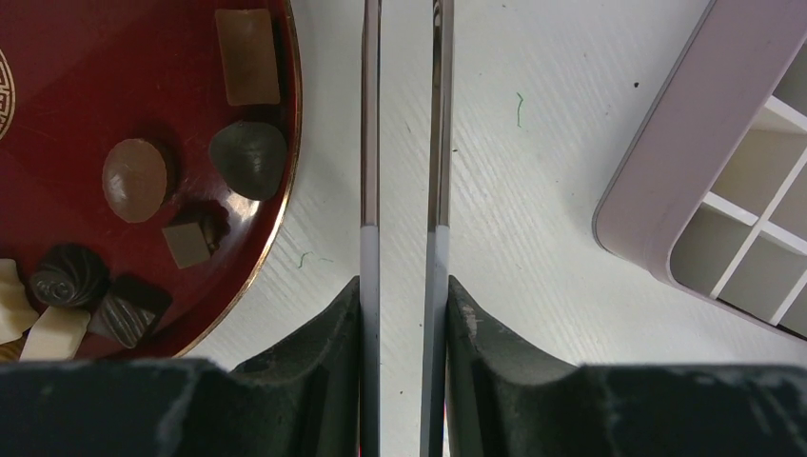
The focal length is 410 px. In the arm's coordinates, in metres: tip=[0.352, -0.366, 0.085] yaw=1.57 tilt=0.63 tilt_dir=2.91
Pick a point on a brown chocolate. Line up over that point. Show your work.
Brown chocolate: at (138, 166)
Where the gripper would land: (383, 230)
Offset right in the picture ≈ -0.103 m
Offset up in the picture ≈ 0.040 m
Picture right, in the arm's axes = (cos(yaw), sin(yaw)) = (cos(1.57), sin(1.57)) = (0.001, 1.000)
Picture up, in the arm's axes = (-sin(yaw), cos(yaw)) = (-1.000, 0.001)
Move = offset right * picture right + offset up * picture up = -0.103 * (0.001, 1.000) + 0.040 * (-1.000, 0.001) = (-0.040, -0.103) m
Goal = tip + move = (0.352, -0.366) + (-0.040, -0.103) = (0.312, -0.469) m
Length of the move = sqrt((-0.040)^2 + (-0.103)^2) = 0.110 m
Lined up to begin with (within 0.02 m)? 0.110 >= 0.02, so no
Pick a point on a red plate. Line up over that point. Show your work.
Red plate: at (113, 75)
Where the gripper would land: (383, 230)
Offset right in the picture ≈ -0.113 m
Offset up in the picture ≈ 0.076 m
Picture right, in the arm's axes = (cos(yaw), sin(yaw)) = (cos(1.57), sin(1.57)) = (0.001, 1.000)
Picture up, in the arm's axes = (-sin(yaw), cos(yaw)) = (-1.000, 0.001)
Move = offset right * picture right + offset up * picture up = -0.113 * (0.001, 1.000) + 0.076 * (-1.000, 0.001) = (-0.076, -0.113) m
Goal = tip + move = (0.352, -0.366) + (-0.076, -0.113) = (0.276, -0.479) m
Length of the move = sqrt((-0.076)^2 + (-0.113)^2) = 0.136 m
Lined up to begin with (within 0.02 m)? 0.136 >= 0.02, so no
